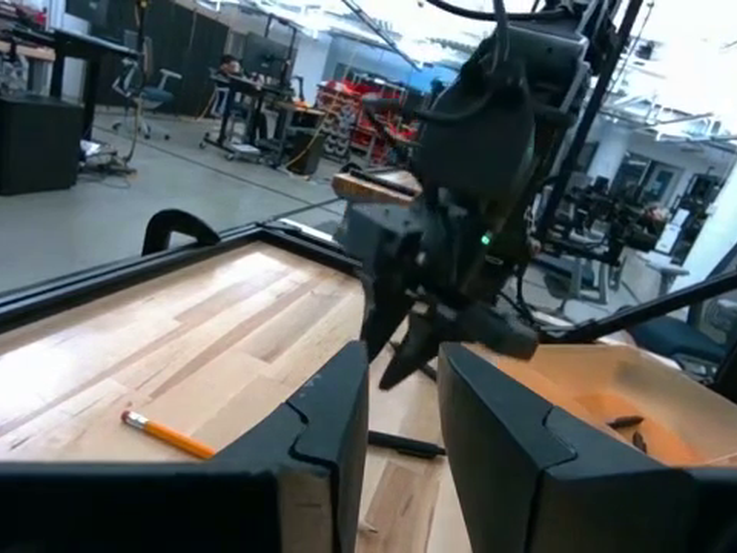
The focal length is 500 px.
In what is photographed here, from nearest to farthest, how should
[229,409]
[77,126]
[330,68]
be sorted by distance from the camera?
[229,409]
[77,126]
[330,68]

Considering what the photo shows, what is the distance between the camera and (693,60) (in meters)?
4.128

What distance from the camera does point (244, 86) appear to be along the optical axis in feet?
15.441

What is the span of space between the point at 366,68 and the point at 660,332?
3606 mm

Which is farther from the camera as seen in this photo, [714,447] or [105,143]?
[105,143]

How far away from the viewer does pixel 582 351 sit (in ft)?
1.940

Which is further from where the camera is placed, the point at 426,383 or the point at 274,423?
the point at 426,383

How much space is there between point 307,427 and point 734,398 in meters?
0.833

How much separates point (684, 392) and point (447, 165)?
0.481 meters

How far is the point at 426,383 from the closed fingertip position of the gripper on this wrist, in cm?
43.3

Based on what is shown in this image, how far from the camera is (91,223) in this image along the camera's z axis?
2764mm

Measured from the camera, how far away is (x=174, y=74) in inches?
177.12

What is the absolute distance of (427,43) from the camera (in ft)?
14.802

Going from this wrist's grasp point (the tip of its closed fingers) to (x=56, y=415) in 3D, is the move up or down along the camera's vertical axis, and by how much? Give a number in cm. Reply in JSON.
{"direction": "down", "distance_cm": 7.4}

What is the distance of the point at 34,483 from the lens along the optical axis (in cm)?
3.4

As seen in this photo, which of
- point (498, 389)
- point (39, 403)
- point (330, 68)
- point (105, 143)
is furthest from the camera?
point (330, 68)

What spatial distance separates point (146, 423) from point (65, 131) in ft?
10.783

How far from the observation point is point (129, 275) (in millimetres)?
524

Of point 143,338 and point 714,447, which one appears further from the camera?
point 714,447

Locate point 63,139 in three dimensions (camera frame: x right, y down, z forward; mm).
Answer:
(-1852, -835, 2993)

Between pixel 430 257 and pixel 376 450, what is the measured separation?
178mm

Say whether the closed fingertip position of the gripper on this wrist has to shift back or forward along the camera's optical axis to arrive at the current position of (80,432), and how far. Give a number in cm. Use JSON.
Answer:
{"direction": "forward", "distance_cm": 21.4}

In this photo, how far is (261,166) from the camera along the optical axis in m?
4.801

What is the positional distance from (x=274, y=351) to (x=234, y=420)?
4.76 inches

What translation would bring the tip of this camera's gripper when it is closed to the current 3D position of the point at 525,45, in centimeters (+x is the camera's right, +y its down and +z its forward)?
(8.4, -15.8, 18.8)

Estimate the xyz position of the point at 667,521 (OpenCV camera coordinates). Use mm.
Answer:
(23, 19, 39)

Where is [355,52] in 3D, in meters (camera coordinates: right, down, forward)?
(-0.125, -2.113, 4.708)
